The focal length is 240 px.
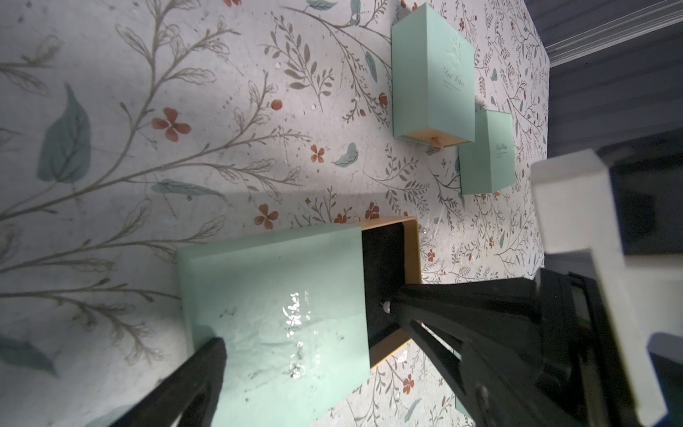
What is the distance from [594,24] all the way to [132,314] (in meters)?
0.95

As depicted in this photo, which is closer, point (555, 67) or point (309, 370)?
point (309, 370)

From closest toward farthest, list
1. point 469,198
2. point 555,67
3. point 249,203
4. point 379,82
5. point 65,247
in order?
point 65,247, point 249,203, point 379,82, point 469,198, point 555,67

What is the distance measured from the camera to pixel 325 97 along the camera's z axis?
0.17m

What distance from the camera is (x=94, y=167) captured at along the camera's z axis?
0.314ft

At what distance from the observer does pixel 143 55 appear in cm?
10.5

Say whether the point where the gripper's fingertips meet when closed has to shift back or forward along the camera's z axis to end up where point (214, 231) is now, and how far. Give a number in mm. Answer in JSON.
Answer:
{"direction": "forward", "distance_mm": 28}

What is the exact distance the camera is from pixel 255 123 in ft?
0.45

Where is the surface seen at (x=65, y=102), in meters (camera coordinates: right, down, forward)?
(-0.104, -0.039, 0.090)

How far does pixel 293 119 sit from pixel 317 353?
0.416 feet

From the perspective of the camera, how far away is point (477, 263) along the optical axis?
0.34 metres

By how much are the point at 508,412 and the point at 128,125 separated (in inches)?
6.62

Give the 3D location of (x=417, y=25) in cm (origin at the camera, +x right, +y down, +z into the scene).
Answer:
(6.2, -14.4, 19.5)

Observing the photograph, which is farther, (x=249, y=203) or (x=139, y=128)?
(x=249, y=203)

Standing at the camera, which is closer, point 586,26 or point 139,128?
point 139,128

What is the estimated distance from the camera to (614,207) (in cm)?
6.9

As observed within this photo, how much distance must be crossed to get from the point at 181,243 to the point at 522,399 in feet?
0.46

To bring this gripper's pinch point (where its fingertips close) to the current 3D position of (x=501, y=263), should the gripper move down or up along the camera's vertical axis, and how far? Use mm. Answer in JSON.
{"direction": "down", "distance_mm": 28}

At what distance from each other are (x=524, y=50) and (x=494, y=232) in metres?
0.37

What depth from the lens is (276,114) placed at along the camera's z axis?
0.476 feet

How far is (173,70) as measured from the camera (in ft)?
0.37

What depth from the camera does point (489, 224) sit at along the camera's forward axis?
14.60 inches

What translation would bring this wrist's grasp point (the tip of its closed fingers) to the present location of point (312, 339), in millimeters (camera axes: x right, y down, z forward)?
(-14, 7, 22)

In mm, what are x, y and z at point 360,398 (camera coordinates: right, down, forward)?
(16, 141, 195)

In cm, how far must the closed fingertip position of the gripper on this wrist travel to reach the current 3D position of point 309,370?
3.3

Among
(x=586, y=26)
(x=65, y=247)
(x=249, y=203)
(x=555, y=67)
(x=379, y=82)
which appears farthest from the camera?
(x=555, y=67)

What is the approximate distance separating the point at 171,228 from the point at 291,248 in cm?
5.7
